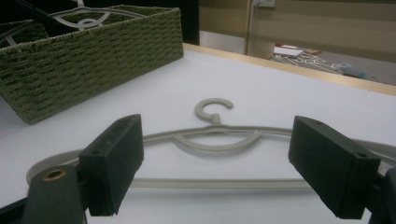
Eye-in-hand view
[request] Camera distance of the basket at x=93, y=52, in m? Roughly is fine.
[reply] Close to 0.37 meters.
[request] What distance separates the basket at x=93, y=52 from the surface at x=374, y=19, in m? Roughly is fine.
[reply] roughly 1.59 meters
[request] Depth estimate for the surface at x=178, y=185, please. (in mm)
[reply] Close to 226 millimeters.
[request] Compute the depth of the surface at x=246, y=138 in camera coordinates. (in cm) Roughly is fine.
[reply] It's 28 centimeters away.
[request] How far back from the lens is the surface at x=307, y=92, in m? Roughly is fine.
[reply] 0.37 meters, roughly.
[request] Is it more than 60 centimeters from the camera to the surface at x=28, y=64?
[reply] No.
